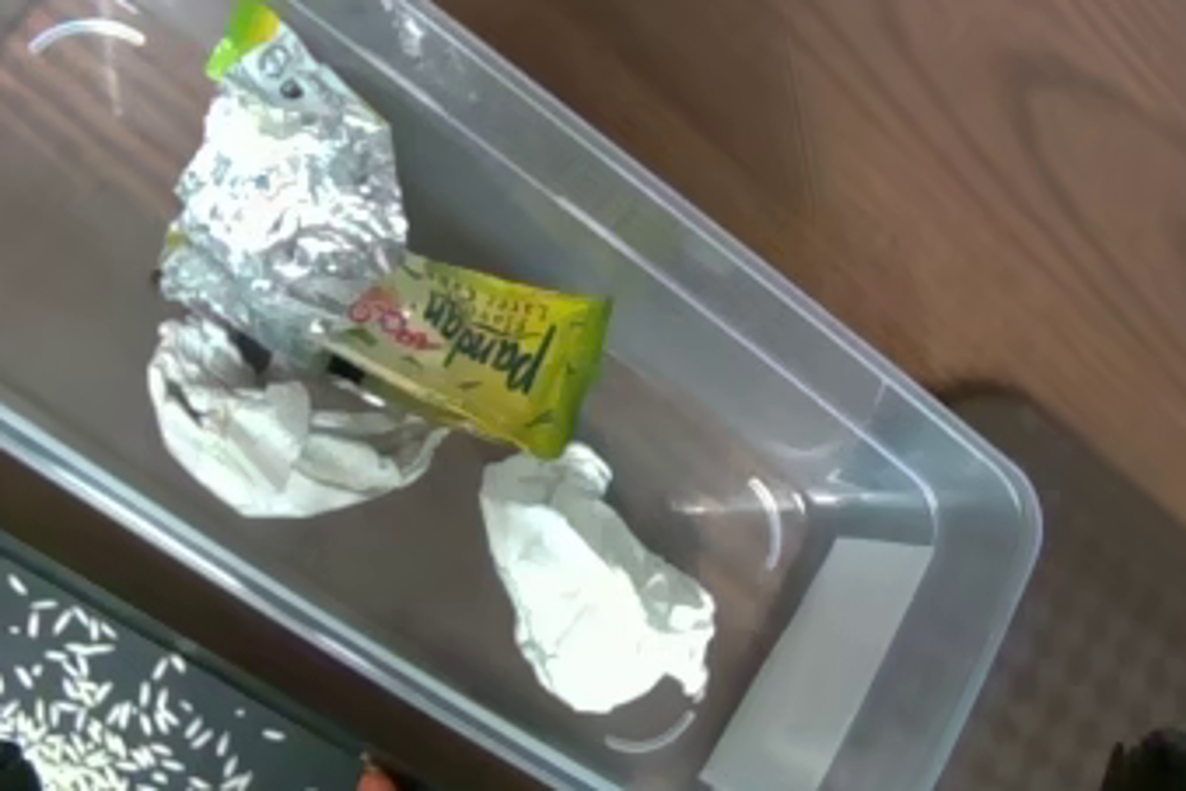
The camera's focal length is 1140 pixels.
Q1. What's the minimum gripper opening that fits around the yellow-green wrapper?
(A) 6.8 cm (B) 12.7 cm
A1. (A) 6.8 cm

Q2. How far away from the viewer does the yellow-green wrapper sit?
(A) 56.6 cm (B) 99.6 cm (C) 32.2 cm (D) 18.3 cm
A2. (C) 32.2 cm

